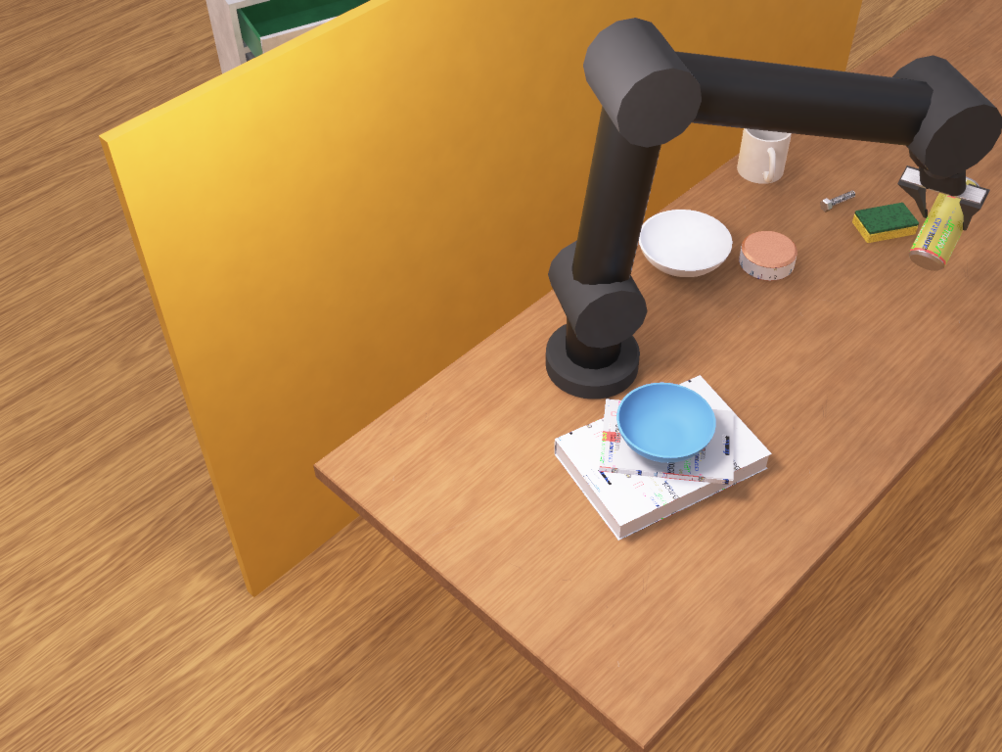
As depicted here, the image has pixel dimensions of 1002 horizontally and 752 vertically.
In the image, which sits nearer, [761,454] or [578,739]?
[761,454]

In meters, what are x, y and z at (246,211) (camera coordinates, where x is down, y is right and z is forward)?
(-0.233, -0.362, 1.618)

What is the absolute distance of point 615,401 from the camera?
1.536 m

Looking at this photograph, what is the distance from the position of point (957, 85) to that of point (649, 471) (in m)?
0.593

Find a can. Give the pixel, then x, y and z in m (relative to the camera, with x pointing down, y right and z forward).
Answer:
[767, 256], at (-0.183, 0.408, 1.741)

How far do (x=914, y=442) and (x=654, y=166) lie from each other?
53.5 cm

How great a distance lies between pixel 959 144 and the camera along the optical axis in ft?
4.454

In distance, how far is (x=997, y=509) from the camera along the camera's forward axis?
2.270m

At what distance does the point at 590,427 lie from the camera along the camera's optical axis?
59.80 inches

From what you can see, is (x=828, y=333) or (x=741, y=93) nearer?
(x=741, y=93)

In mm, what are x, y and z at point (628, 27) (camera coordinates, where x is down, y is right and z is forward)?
(-394, 145, 1290)

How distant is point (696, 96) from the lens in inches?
50.04

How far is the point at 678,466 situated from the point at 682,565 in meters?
0.129

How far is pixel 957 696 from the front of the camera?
200.1 centimetres

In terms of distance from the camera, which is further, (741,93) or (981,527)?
(981,527)

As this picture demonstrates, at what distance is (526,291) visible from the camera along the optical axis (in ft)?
7.551

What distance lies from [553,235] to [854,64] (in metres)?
1.576

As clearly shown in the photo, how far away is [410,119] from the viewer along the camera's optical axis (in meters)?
1.772
